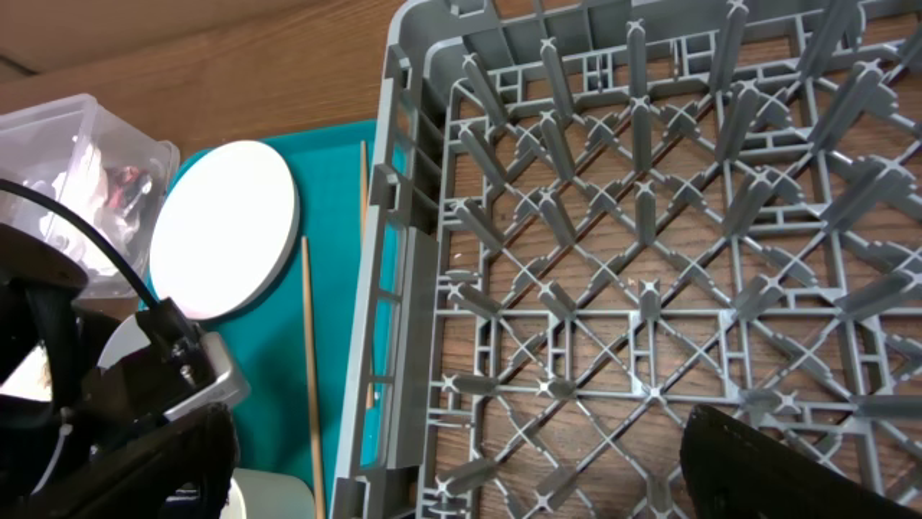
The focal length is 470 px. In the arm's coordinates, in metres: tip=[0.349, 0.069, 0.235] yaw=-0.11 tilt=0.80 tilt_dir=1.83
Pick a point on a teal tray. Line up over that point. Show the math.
Teal tray: at (264, 330)
Where the gripper would land: (581, 412)
Error right in the image ≈ -0.278 m
Error up in the image ≈ 0.067 m
Image right, in the arm's axes = (cos(yaw), sin(yaw)) = (cos(-0.11), sin(-0.11)) = (0.994, -0.110)
Image up, in the arm's axes = (-sin(yaw), cos(yaw)) = (0.110, 0.994)
Move = error right · image right + error up · image up = -0.278 · (0.994, -0.110) + 0.067 · (0.110, 0.994) = (-0.269, 0.097) m
New position = tip + move = (0.349, 0.069) + (-0.269, 0.097) = (0.080, 0.166) m
Length of the move = √((-0.269)² + 0.097²) = 0.286 m
Lined up to begin with (within 0.02 m)? 0.286 ≥ 0.02, so no
